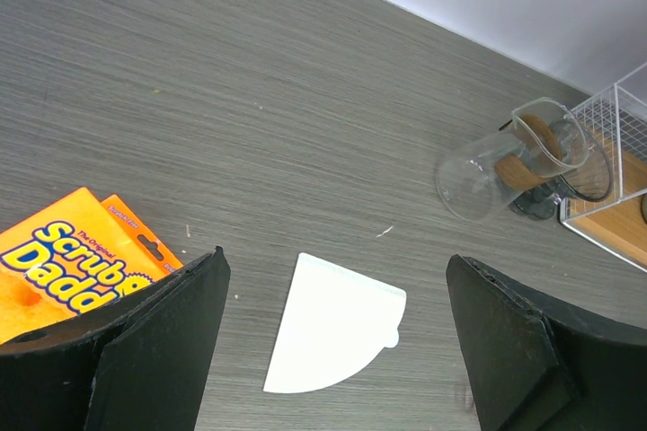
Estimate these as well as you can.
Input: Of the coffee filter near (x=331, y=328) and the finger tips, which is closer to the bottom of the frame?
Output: The coffee filter near (x=331, y=328)
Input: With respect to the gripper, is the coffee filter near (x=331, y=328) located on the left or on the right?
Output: Left
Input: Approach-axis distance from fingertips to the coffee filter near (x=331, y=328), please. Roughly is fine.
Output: Around 6 cm
